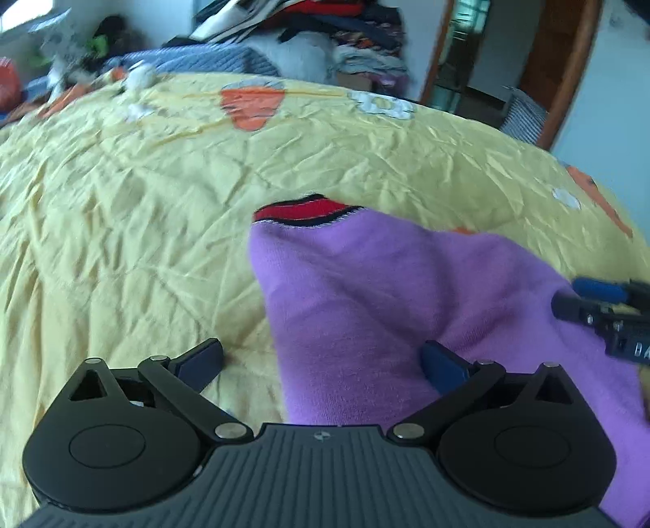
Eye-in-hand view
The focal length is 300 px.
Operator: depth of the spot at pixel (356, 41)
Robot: The estimated depth of the spot at pixel (356, 41) from the camera is 129.6 cm.
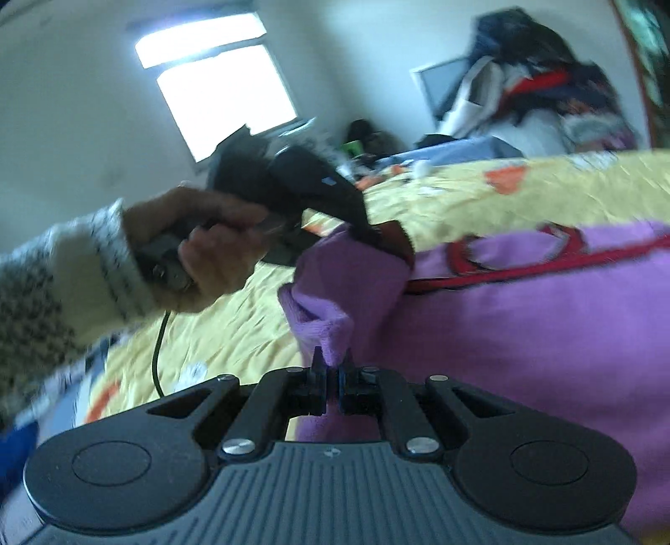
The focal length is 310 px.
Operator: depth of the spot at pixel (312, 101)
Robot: The estimated depth of the spot at pixel (312, 101) from the camera is 256.8 cm.
